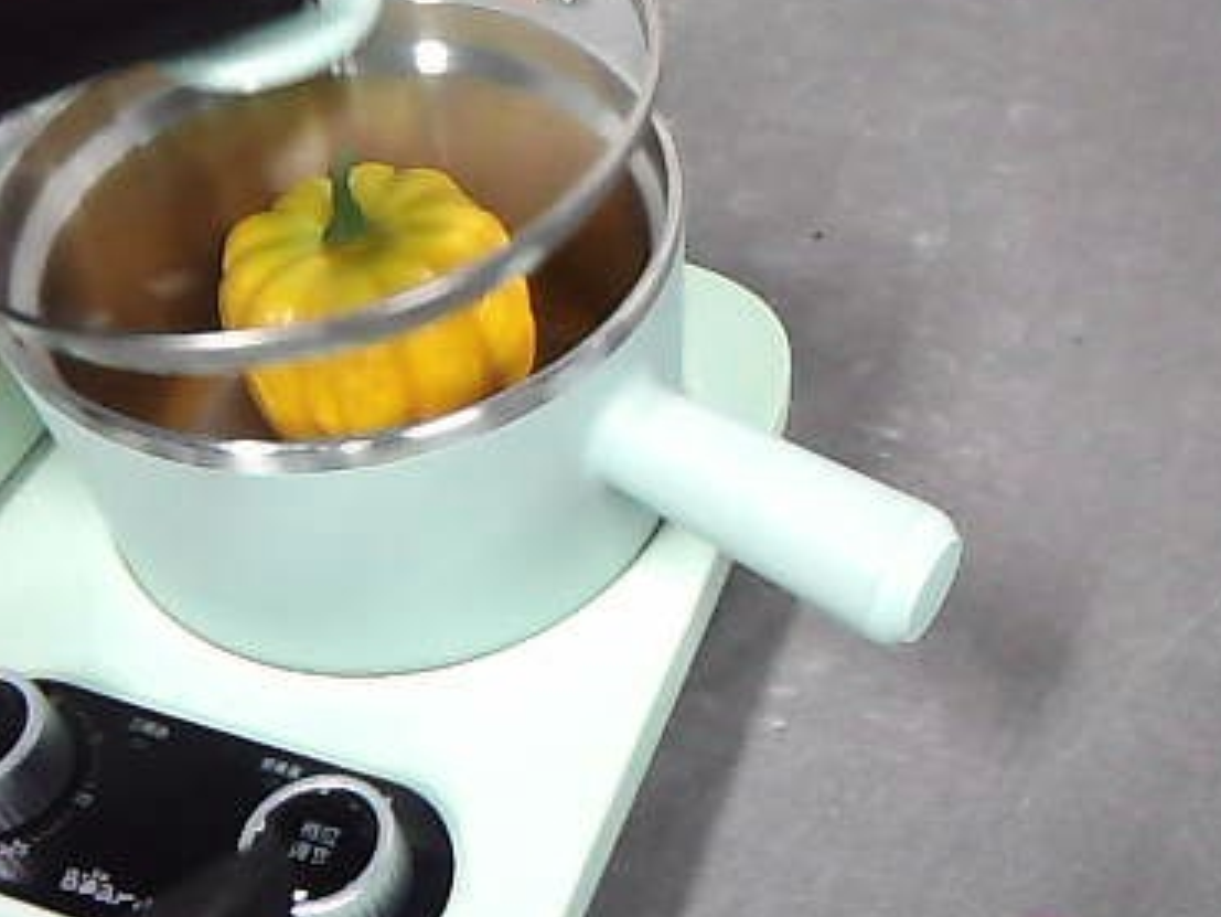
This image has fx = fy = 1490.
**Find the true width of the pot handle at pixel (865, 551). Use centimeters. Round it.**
It measures about 3 cm.

